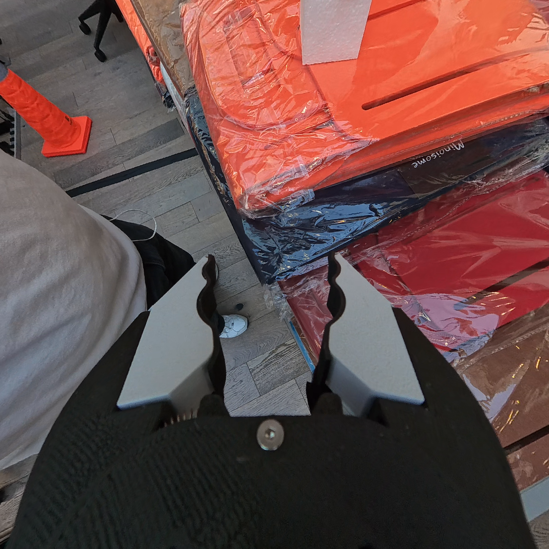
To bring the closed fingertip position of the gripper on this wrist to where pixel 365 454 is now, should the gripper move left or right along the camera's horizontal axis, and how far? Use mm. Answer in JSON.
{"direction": "right", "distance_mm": 20}

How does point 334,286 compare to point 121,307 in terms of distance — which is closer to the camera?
point 334,286

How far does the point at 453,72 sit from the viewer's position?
0.201m

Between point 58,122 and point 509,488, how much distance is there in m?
2.218

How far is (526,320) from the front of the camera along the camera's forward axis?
0.229 meters

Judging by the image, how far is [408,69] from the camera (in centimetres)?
20.0

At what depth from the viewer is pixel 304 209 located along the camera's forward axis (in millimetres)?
252

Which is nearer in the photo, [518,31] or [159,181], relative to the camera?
[518,31]

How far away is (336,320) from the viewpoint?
8.5 cm

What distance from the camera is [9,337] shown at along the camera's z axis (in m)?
0.169

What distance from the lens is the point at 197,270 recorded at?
11.4cm

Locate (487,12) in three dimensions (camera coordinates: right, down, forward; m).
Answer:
(0.196, -0.240, 0.211)

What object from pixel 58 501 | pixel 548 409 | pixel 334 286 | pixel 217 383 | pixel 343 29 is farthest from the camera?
pixel 548 409

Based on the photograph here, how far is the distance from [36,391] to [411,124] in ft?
1.277

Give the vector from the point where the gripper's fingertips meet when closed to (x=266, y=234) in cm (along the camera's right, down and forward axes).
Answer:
(-0.7, -3.1, 10.0)

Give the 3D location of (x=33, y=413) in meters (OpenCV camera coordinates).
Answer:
(-0.205, 0.118, 0.196)

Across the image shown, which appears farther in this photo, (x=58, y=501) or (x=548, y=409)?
(x=548, y=409)

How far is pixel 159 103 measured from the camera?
163.7 cm

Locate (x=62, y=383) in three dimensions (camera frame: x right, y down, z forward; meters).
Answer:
(-0.197, 0.101, 0.214)

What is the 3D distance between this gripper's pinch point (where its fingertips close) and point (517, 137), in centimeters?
30.6

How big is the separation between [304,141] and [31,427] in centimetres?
34.9

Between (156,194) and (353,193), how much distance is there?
1503 millimetres

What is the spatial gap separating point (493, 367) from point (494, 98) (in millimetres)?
263

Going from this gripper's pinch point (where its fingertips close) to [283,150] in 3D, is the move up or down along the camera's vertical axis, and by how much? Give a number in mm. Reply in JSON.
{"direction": "up", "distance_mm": 99}

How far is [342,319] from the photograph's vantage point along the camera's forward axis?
8.5 cm

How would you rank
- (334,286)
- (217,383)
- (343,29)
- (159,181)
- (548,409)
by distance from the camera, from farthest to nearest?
(159,181) → (548,409) → (343,29) → (334,286) → (217,383)

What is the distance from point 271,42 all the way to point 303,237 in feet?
0.618
